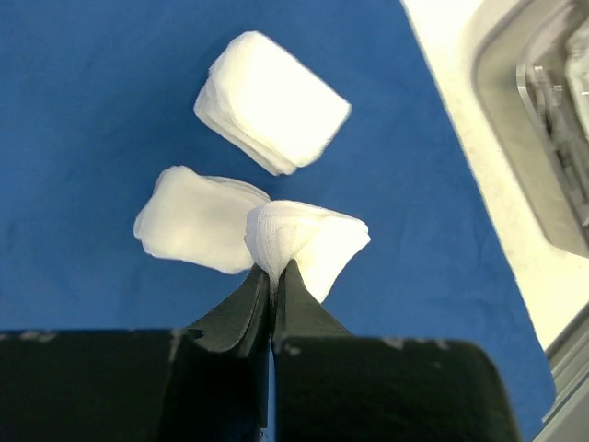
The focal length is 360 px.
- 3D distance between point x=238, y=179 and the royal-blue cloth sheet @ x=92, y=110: 8.5 cm
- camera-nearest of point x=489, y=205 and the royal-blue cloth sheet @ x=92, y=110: The royal-blue cloth sheet @ x=92, y=110
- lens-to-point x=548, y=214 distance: 31.3 cm
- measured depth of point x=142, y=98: 19.1 cm
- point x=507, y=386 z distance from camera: 38.3 cm
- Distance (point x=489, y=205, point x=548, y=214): 5.6 cm
